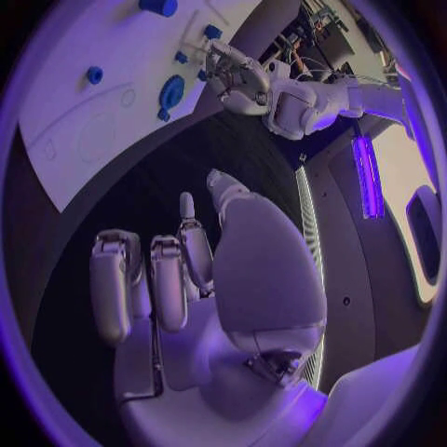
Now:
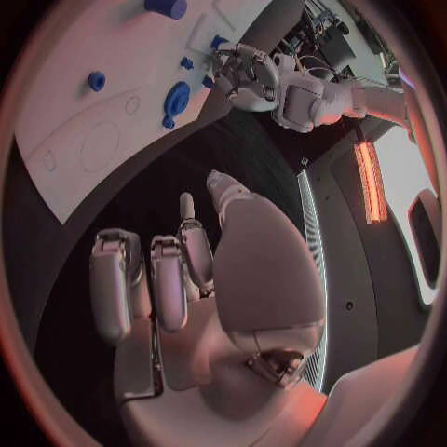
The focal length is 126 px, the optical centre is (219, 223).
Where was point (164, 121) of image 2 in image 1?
[159, 114]
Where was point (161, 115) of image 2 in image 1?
[157, 108]
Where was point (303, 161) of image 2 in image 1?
[301, 157]
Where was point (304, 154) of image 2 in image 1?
[302, 150]
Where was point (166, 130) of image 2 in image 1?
[161, 123]
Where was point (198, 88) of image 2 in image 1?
[193, 81]
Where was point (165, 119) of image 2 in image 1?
[160, 112]
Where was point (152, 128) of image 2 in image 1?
[148, 120]
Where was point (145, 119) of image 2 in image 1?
[141, 111]
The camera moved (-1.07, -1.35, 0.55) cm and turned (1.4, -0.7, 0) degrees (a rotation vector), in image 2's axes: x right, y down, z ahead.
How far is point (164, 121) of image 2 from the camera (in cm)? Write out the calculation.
In image 1: (159, 114)
Lens distortion: too large to triangulate
Estimated depth ≈ 21.2 cm
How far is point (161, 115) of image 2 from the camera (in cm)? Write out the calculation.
In image 1: (157, 108)
Lens distortion: too large to triangulate
Estimated depth ≈ 19.8 cm
